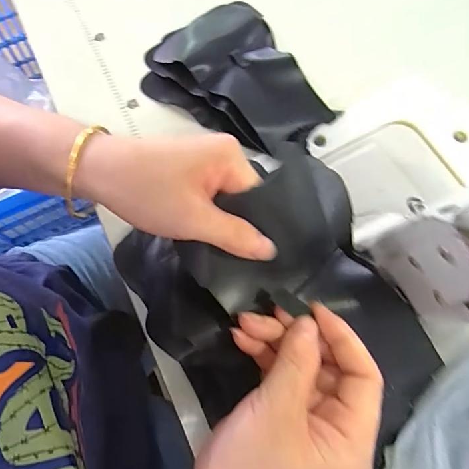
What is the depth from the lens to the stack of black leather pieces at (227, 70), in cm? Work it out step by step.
Edge pixels: (201, 15), (306, 148)
True span across the line of sight ≈ 17.2 cm
Span in the image = sqrt((306 - 201)^2 + (148 - 15)^2) = 169 px
Focal length ≈ 390 px
Depth = focal length * true span / span in the image = 390 * 17.2 / 169 = 39.7 cm
